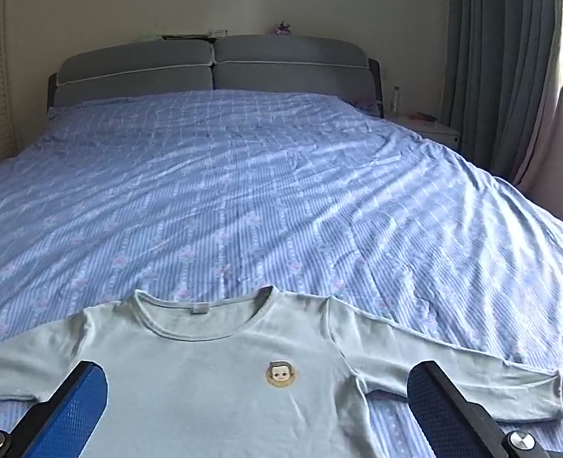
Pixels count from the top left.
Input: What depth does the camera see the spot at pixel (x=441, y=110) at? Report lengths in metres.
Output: I'd say 2.370 metres.
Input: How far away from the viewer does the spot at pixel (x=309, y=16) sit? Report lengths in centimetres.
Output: Somewhere near 199.9 centimetres.
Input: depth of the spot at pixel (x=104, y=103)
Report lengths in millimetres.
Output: Approximately 1569 millimetres.
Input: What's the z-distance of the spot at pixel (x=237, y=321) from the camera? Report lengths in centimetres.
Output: Its depth is about 41.5 centimetres.
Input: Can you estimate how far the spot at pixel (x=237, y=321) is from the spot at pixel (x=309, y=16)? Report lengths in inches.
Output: I'd say 85.0 inches.
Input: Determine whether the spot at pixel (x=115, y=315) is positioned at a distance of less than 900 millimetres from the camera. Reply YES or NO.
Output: YES.
